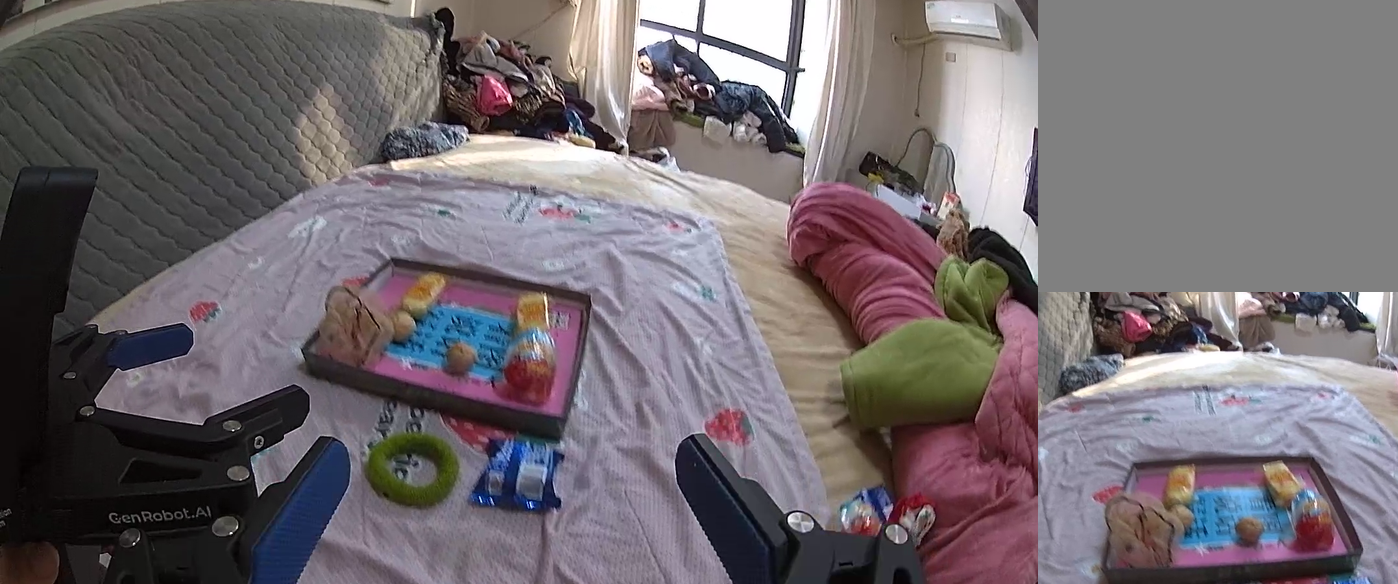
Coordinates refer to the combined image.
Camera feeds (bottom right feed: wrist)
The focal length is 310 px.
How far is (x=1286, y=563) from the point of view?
11.92 inches

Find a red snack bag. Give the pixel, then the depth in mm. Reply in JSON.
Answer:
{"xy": [1312, 523], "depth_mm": 335}

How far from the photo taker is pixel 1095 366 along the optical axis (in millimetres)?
1268

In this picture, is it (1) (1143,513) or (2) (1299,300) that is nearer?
(1) (1143,513)

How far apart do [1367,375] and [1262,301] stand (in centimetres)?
162.2

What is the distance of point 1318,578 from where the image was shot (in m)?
0.31

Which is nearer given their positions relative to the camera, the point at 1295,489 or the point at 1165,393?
the point at 1295,489

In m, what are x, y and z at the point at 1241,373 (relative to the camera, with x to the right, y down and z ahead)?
(0.091, -0.265, 1.220)

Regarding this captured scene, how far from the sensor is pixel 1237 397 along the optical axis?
0.86 m

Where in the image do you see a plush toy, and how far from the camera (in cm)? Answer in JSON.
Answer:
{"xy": [1140, 528], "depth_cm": 34.6}

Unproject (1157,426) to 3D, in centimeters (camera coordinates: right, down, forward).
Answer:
(-13.5, -2.9, 67.9)

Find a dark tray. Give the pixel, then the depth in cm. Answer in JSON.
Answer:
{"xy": [1229, 575], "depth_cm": 30.5}

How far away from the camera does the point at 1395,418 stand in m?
0.82

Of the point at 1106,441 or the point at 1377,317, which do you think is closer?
the point at 1106,441

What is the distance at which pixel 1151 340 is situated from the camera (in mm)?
1808

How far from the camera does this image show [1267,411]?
0.75 m

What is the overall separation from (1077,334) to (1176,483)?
1296 millimetres

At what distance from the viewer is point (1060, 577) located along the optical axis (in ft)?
1.02

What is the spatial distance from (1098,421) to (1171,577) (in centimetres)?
53.5

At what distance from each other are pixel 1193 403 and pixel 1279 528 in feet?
1.67
